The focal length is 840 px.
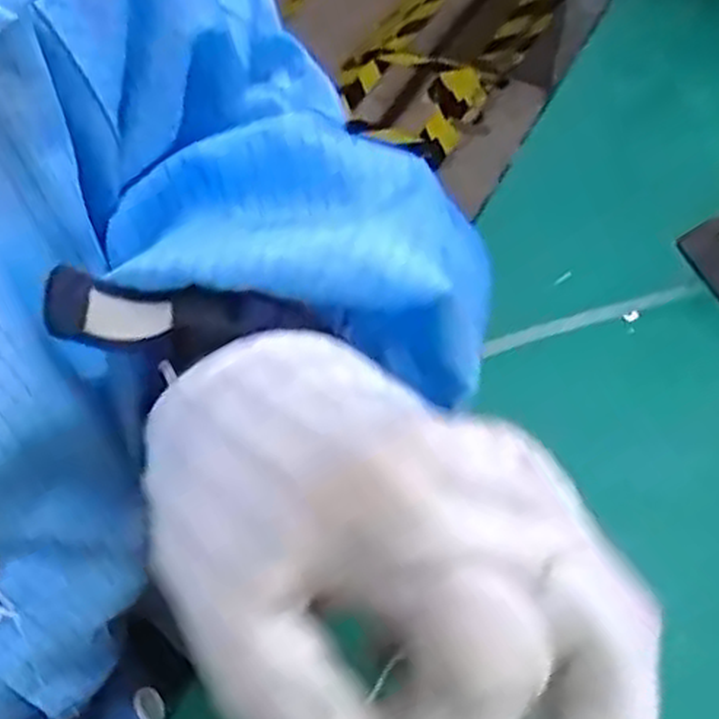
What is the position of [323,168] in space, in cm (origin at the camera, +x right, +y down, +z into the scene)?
(-1.2, -5.3, 26.2)

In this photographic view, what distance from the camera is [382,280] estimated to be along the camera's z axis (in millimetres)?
229

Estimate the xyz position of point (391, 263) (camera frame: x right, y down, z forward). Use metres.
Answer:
(0.008, -0.023, 0.230)

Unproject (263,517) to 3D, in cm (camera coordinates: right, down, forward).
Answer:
(-1.9, 3.2, 16.3)

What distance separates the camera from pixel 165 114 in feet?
0.86

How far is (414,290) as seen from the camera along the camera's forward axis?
23.3 centimetres

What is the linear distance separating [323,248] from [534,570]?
10.9 centimetres

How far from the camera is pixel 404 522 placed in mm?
155

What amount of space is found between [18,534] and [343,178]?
0.454 ft

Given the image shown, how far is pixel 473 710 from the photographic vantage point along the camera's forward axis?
14.2 cm

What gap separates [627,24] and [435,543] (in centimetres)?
45.1

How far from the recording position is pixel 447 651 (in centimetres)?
14.6

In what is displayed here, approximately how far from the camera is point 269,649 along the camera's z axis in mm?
156

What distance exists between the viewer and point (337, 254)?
0.23 meters

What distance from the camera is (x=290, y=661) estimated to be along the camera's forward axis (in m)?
0.15

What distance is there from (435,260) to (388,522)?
3.83 inches
